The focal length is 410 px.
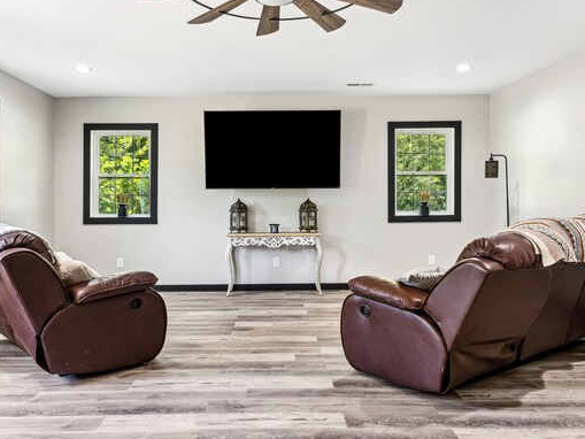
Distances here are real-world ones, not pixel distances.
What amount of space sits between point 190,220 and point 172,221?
0.23m

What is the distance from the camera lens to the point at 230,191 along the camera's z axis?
18.1 ft

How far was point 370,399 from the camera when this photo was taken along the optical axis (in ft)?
7.72

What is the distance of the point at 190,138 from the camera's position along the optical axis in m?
5.49

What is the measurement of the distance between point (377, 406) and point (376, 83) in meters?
3.82

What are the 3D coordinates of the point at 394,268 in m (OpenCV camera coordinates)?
(1.38, 0.66, 5.60)

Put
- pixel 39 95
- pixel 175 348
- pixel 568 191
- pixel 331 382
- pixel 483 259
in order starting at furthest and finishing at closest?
pixel 39 95 > pixel 568 191 > pixel 175 348 > pixel 331 382 > pixel 483 259

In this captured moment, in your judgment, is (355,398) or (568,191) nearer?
(355,398)

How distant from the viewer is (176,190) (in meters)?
5.49

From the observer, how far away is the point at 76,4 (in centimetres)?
295

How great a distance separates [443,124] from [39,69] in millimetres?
4891

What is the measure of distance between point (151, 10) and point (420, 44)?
2.34 m

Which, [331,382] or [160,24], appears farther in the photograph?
[160,24]

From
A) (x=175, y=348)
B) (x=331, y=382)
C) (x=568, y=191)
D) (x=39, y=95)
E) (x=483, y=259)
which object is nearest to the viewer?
(x=483, y=259)

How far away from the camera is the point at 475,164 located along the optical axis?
5.61m

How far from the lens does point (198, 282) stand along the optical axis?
18.1 feet

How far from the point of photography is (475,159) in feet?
18.4

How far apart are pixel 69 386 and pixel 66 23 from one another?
2.75 m

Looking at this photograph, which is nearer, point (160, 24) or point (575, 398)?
point (575, 398)

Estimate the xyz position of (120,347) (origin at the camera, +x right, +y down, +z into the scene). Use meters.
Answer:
(-1.14, 0.84, 2.67)

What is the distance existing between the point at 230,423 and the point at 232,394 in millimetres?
331

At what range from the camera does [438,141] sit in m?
5.71

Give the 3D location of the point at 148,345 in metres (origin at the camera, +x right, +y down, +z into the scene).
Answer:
(-0.99, 0.87, 2.80)
